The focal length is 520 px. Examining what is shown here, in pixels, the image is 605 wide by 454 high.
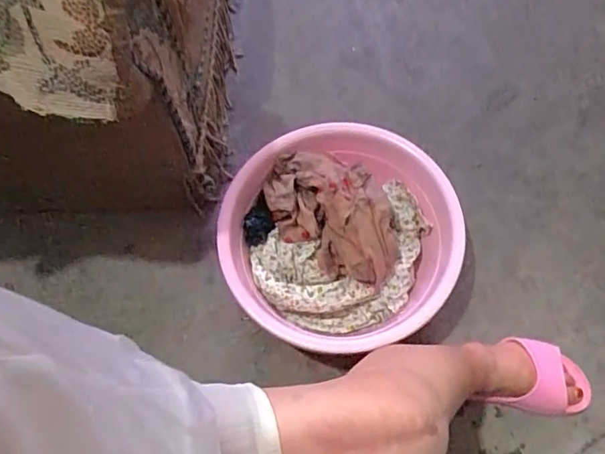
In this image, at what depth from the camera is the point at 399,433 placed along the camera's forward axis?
0.39 meters

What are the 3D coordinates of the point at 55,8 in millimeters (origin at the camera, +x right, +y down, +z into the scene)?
(-195, -174, 423)

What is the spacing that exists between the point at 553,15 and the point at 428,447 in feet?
3.31

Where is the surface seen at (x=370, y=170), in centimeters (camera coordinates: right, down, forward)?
(10.5, -8.7, 79.2)

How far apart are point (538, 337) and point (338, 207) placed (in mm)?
392

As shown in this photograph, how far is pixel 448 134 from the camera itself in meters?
0.94

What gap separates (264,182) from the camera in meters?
0.80

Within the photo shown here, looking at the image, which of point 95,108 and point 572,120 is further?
point 572,120

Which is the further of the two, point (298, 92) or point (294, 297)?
point (298, 92)

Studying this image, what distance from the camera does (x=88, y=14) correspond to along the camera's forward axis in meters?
0.43

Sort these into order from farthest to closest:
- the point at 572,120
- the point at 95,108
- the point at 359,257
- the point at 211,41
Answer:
1. the point at 572,120
2. the point at 211,41
3. the point at 359,257
4. the point at 95,108

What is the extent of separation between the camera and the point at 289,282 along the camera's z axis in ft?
2.57

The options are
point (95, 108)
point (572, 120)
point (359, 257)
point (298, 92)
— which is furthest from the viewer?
point (298, 92)

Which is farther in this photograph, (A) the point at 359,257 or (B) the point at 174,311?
(B) the point at 174,311

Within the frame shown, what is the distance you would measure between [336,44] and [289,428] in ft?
2.69

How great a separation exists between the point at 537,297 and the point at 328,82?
562mm

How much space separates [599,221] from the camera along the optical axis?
0.87 m

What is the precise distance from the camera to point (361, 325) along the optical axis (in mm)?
792

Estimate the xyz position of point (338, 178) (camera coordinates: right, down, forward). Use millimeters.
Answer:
(53, -71, 753)

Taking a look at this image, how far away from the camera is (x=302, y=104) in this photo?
1.05 meters

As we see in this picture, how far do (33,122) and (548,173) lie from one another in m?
0.80

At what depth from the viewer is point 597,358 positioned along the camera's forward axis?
78.7 cm

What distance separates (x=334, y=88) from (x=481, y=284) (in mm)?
476
